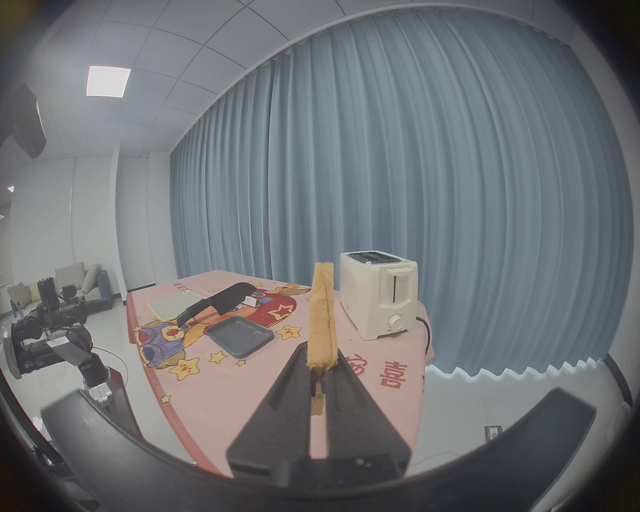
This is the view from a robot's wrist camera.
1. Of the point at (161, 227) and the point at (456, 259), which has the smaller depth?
the point at (456, 259)
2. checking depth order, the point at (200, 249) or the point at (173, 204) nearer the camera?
The point at (200, 249) is the nearer one.
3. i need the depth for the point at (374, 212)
Somewhere near 976mm.
